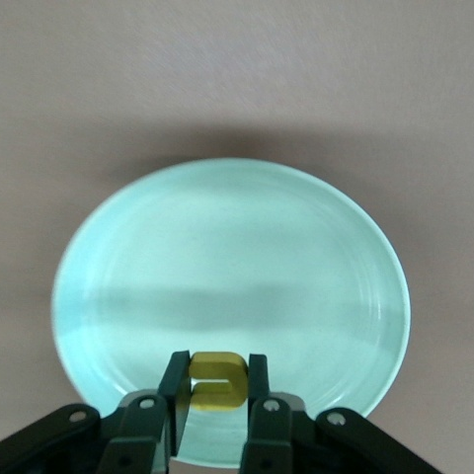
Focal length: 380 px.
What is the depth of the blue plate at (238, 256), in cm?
20.1
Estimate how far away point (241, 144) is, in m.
0.203
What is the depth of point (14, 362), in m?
0.244
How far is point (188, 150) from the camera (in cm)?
20.4
